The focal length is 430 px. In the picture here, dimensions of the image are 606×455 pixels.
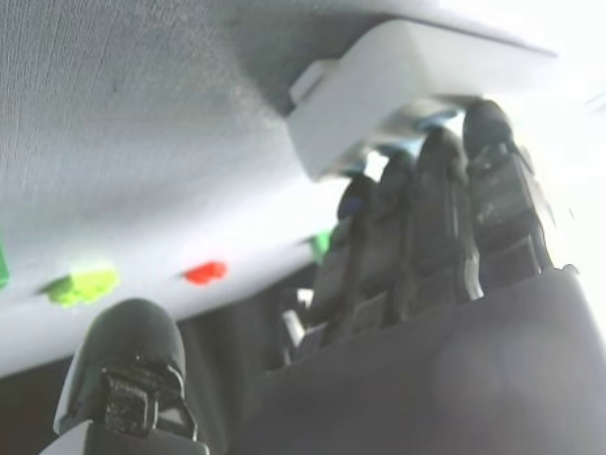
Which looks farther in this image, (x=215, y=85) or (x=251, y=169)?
(x=251, y=169)

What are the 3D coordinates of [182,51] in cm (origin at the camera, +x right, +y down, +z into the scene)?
(-3.6, -5.4, 14.0)

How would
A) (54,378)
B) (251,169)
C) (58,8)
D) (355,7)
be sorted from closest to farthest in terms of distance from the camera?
(58,8) → (355,7) → (251,169) → (54,378)

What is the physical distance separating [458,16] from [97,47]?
139 mm

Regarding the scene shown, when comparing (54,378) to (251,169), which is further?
(54,378)

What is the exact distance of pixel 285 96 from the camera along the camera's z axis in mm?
192

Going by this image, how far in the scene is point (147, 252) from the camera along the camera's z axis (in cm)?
32.4

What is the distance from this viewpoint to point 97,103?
0.486 feet

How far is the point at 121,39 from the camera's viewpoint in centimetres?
12.7

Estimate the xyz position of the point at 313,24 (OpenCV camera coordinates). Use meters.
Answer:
(0.004, -0.069, 0.152)

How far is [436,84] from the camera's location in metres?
0.16

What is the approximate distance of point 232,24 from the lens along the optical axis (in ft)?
0.45

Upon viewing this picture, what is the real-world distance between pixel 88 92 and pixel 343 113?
88mm

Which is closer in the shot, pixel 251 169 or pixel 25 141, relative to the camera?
pixel 25 141

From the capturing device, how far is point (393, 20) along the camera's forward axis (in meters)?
0.17

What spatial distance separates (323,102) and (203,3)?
6.7 cm

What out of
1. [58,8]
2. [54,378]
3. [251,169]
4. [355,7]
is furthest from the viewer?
[54,378]

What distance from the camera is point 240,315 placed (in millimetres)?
887

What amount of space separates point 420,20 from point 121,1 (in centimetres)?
11.2

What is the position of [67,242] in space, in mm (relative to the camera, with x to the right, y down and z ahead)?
(-128, 9, 248)

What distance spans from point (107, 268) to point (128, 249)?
3.9 cm

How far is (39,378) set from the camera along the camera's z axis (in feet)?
2.13

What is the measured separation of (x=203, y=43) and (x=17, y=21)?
0.05 metres
